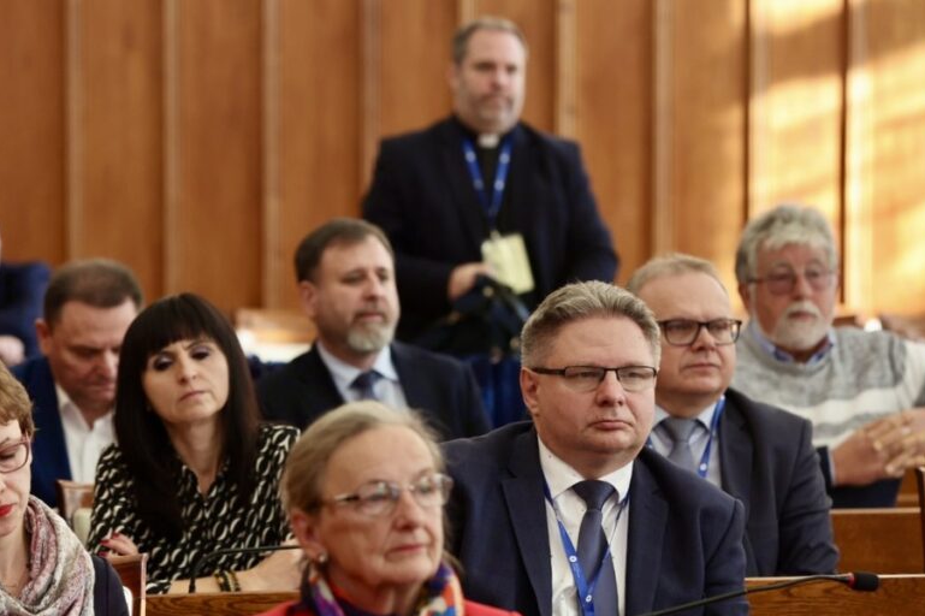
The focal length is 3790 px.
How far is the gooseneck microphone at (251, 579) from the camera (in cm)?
768.4
